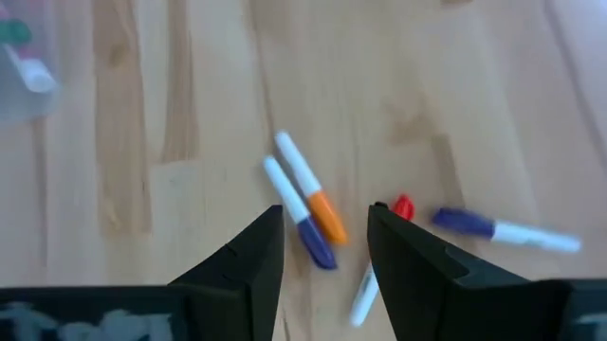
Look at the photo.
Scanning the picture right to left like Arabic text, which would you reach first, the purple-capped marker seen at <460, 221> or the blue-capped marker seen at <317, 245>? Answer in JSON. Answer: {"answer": "the purple-capped marker"}
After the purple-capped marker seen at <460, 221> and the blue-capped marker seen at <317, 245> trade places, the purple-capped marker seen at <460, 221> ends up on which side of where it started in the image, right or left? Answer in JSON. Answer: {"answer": "left"}
